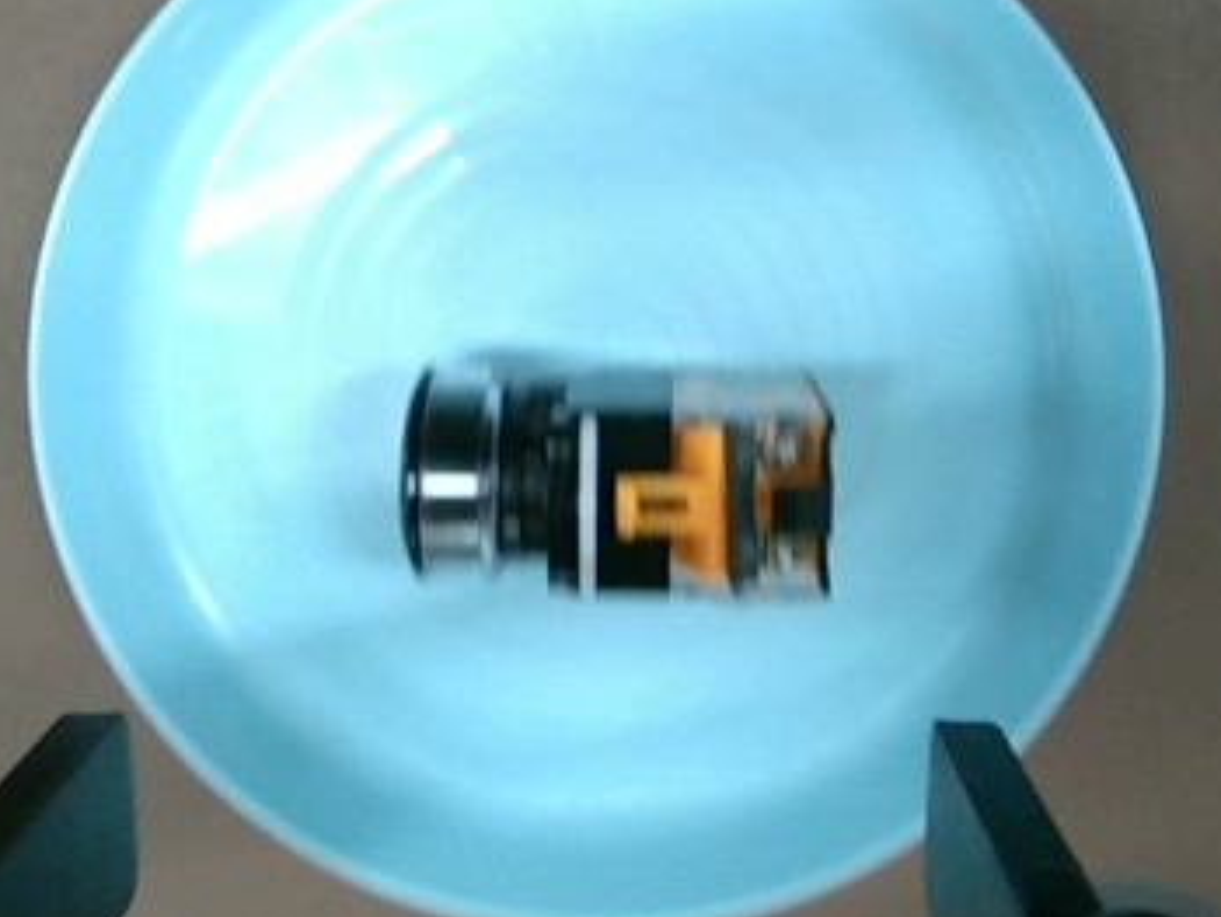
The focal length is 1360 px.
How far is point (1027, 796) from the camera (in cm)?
13.1
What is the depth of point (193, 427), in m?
0.235
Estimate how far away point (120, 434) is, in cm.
23.1
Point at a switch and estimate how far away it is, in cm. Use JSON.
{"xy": [622, 482], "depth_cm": 20.4}
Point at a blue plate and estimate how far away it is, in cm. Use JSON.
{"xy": [605, 61], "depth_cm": 22.7}
